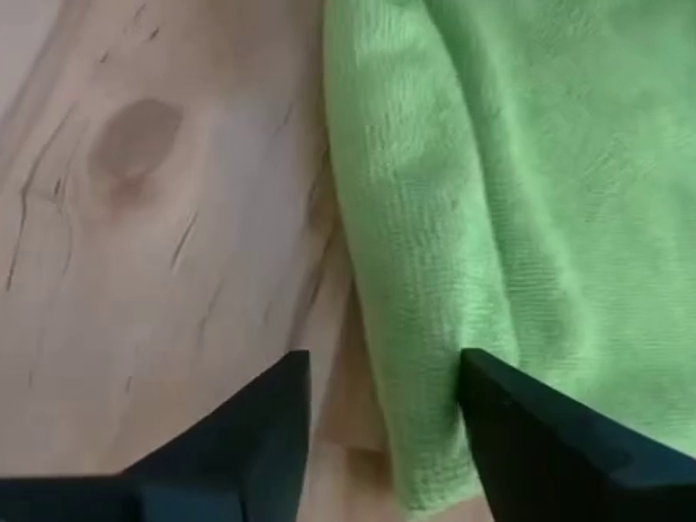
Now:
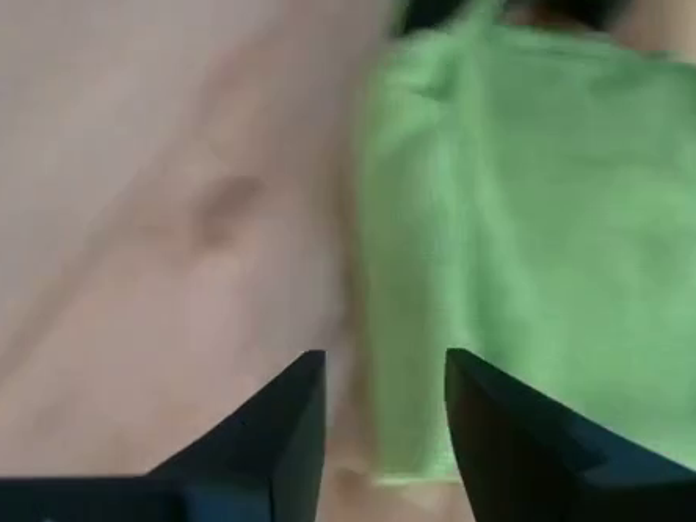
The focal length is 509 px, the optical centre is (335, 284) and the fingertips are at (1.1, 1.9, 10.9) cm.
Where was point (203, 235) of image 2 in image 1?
[119, 188]
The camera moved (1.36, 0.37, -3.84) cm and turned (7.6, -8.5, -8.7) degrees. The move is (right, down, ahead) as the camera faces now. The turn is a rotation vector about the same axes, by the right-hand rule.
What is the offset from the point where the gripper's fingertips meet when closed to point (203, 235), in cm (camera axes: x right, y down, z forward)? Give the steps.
Match in image 1: (119, 188)
Lens distortion: small
With the camera's turn undone = (119, 188) rotated by (-7.6, 8.5, 8.7) degrees = (217, 235)
Shift in x = 217 - 203 = 14 px
Pixels from centre = 217 - 335 = -118 px
Depth = (focal length · move right - pixels from centre · move ahead) / shift = (509 · 1.36 - (-118) · (-3.84)) / 14 = (692.24 - 453.12) / 14 = 239.12 / 14 = 17.1 cm
Right of the camera = (x - centre x) · depth / focal length = (203 - 335) · 17.1 / 509 = -4.4 cm
Down from the camera = (y - centre y) · depth / focal length = (235 - 284) · 17.1 / 509 = -1.6 cm
Offset = (right, down, depth) - fingertips = (-4.4, -1.6, 17.1) - (1.1, 1.9, 10.9) = (-5.5, -3.5, 6.2) cm
If I closed now, would that point be between the fingertips? no
